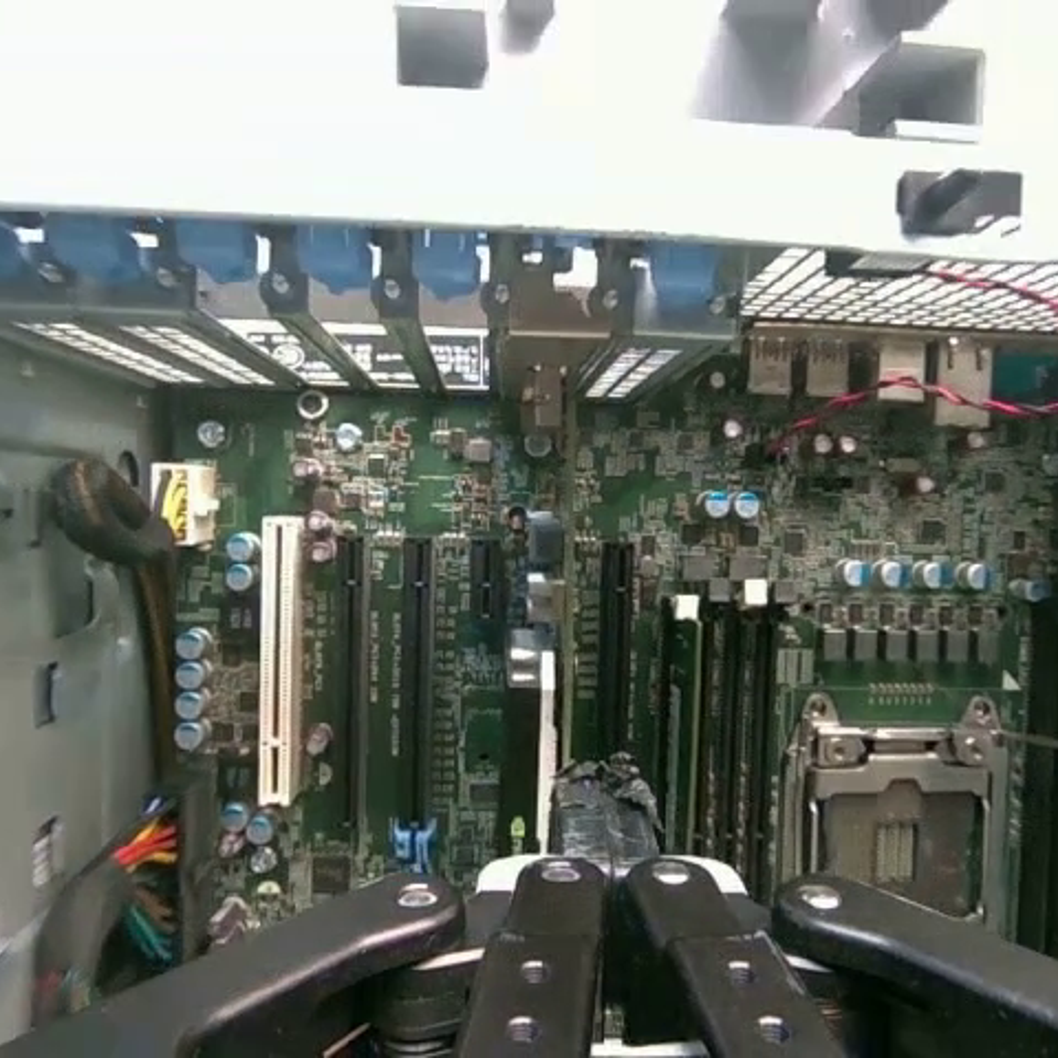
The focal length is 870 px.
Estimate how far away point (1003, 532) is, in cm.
28.4
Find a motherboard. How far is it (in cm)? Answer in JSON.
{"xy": [776, 616], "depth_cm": 26.9}
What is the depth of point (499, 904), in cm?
10.6
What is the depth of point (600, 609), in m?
0.273
